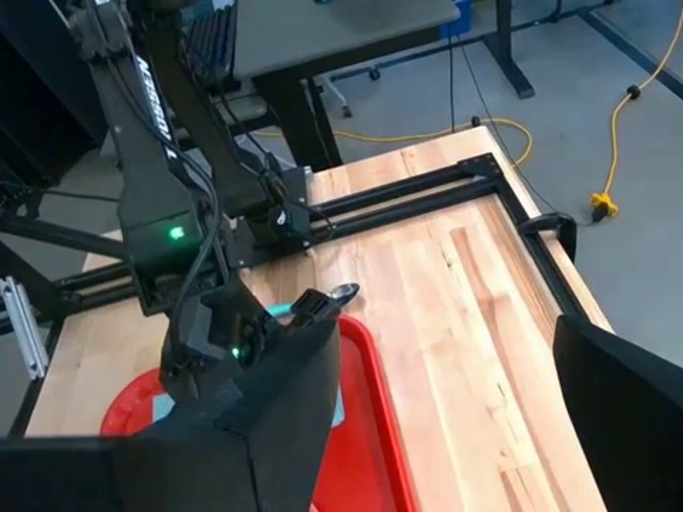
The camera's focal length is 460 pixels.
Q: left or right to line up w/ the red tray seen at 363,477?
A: Left.
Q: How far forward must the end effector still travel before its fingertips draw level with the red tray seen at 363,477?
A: Around 11.2in.
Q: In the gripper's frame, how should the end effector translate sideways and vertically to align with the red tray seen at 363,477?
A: 2.0in left and 13.5in down.
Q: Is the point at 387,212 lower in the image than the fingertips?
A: No.
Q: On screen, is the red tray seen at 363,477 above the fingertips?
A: No.
